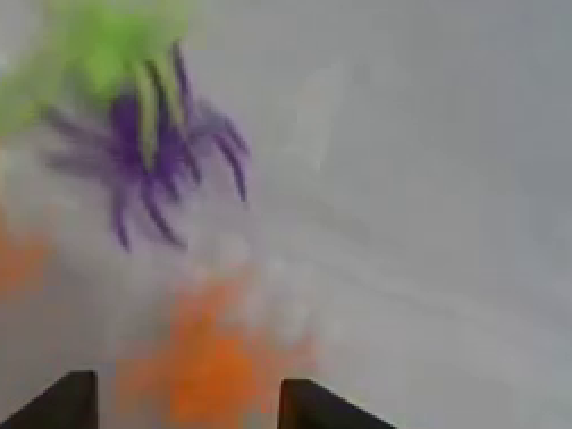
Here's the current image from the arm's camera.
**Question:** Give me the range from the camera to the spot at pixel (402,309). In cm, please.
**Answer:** approx. 14.0 cm

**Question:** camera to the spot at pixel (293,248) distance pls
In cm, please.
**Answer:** approx. 13.3 cm

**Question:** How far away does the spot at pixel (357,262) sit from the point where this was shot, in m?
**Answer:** approx. 0.138 m

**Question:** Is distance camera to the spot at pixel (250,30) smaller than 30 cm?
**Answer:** yes

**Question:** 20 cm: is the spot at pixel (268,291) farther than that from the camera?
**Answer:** no

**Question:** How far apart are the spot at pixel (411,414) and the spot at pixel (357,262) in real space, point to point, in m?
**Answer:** approx. 0.029 m

